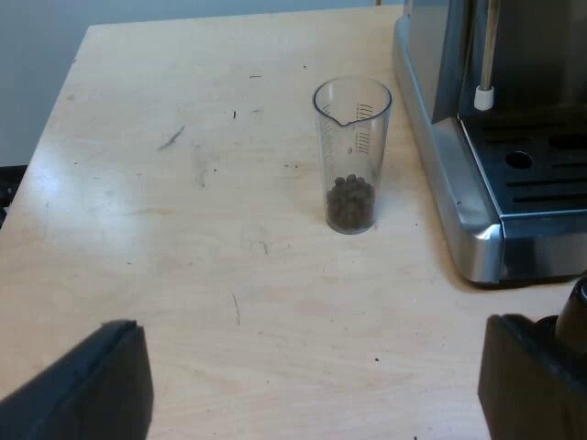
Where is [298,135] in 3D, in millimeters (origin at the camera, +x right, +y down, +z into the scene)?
(-2, -93, 521)

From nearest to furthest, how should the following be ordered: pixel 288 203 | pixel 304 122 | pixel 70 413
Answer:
pixel 70 413, pixel 288 203, pixel 304 122

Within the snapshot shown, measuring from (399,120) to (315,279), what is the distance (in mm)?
202

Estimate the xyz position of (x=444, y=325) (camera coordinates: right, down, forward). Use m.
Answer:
(0.097, 0.062, 0.376)

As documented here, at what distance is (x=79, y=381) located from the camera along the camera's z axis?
0.288 feet

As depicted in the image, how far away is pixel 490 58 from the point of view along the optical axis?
37.9 centimetres

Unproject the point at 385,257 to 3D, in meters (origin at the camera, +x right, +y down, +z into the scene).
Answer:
(0.064, 0.017, 0.418)

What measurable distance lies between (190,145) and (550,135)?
306 mm

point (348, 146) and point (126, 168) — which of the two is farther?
point (126, 168)

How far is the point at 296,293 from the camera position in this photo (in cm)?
40.0

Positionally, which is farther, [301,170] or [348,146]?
[301,170]

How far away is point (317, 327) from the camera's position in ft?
1.25

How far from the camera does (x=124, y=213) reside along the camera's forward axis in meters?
0.46

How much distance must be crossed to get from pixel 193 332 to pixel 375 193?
16.6 cm

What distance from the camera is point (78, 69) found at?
61.6cm

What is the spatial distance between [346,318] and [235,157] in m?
0.20

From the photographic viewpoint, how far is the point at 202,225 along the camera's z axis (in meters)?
0.45

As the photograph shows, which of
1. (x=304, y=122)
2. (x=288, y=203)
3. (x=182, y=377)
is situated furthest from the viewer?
(x=304, y=122)

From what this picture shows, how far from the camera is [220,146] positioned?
515mm

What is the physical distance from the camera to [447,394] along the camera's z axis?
0.34 metres

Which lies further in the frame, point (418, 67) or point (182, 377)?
point (418, 67)

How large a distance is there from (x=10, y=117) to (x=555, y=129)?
1259 mm

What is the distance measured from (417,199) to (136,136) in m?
0.27
